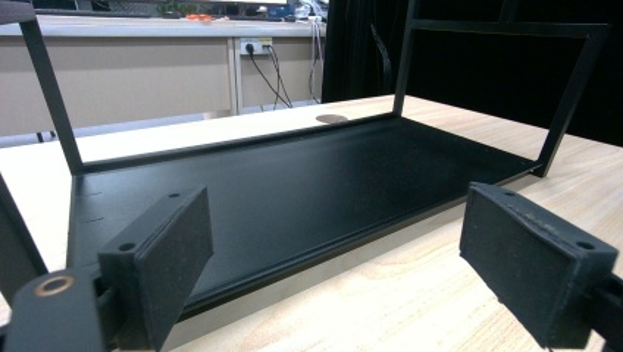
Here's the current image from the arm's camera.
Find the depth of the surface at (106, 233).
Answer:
About 7.1in.
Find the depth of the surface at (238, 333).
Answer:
About 5.5in.
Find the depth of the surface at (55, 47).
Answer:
About 40.0in.
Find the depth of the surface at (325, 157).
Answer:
About 11.2in.
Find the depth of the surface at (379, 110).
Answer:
About 19.1in.
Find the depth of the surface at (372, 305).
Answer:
About 6.2in.
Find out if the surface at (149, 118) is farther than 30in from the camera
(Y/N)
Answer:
Y
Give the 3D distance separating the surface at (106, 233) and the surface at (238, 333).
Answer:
I'd say 3.9in.
